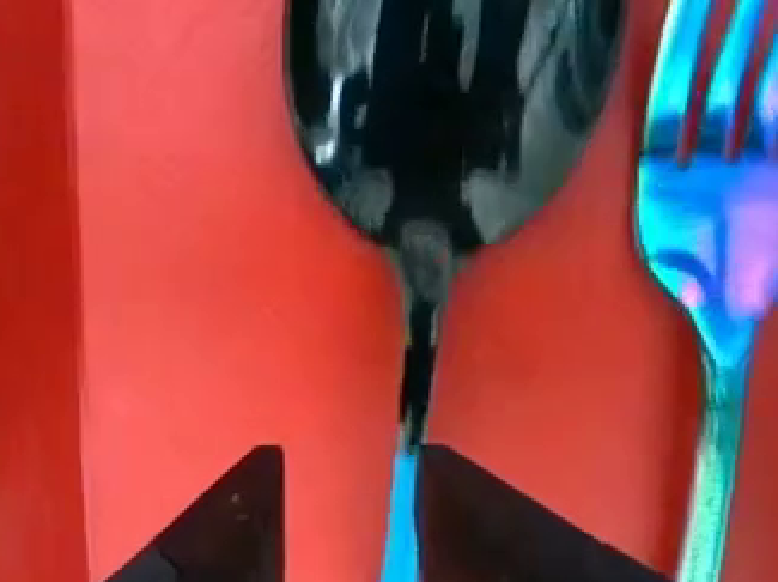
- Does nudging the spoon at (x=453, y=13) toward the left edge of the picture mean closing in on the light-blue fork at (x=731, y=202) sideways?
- No
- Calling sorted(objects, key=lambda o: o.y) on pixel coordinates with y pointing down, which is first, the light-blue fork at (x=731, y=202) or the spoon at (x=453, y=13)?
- The spoon
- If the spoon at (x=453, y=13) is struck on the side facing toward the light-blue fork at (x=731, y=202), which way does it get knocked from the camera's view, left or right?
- Left
